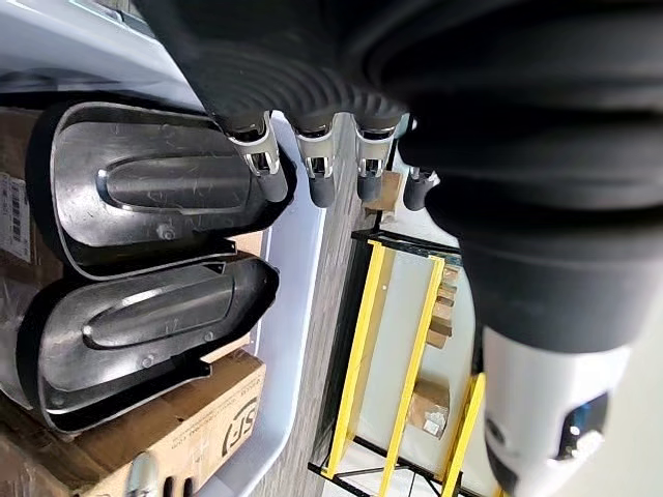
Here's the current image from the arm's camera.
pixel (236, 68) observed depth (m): 0.076
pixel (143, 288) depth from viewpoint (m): 0.312
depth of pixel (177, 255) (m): 0.331
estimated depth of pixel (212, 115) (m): 0.103
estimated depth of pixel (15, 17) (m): 0.154
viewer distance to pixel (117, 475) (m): 0.299
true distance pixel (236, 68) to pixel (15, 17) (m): 0.174
